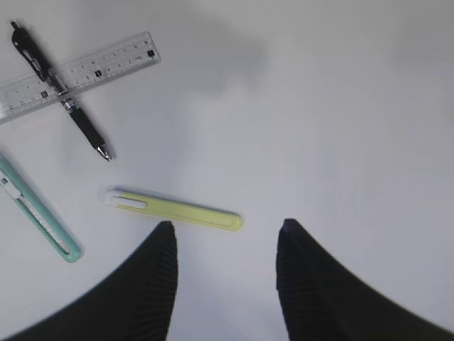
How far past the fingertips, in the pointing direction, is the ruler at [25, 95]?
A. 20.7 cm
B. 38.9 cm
A
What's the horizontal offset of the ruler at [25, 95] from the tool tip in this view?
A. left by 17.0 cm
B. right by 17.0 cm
A
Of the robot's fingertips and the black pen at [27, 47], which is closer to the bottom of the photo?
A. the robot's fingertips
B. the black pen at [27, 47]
A
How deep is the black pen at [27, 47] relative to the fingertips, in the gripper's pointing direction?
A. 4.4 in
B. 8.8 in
B
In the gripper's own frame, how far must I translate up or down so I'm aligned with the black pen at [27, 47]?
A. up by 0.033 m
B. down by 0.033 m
A
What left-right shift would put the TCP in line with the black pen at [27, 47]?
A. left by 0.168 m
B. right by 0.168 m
A
